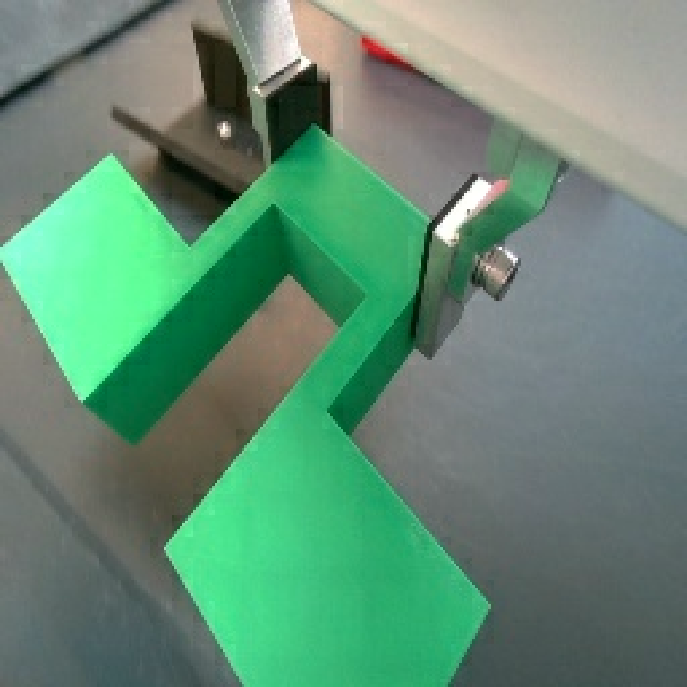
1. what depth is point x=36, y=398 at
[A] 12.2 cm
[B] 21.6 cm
B
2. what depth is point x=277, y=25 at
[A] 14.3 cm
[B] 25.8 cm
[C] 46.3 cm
A
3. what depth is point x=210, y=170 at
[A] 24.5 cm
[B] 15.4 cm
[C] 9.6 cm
A
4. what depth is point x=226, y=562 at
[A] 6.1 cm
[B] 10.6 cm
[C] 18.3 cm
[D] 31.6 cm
B
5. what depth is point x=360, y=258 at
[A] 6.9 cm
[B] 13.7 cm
B
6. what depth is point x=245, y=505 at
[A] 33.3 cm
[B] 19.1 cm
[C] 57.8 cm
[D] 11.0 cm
D
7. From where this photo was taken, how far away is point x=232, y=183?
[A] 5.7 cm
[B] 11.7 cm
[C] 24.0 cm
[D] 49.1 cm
C
